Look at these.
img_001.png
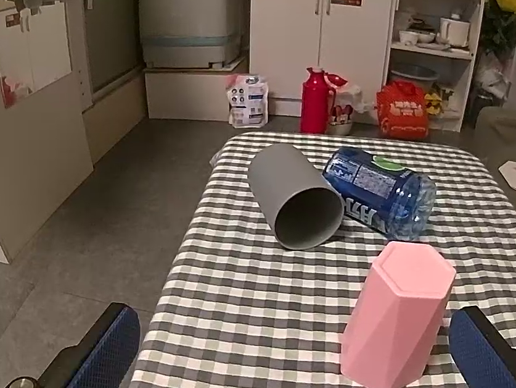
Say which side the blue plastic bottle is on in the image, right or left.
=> right
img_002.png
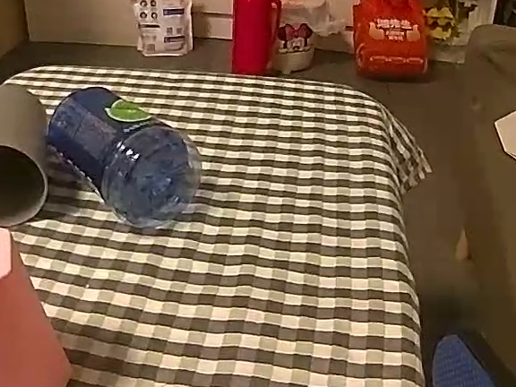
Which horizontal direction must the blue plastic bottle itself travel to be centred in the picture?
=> right
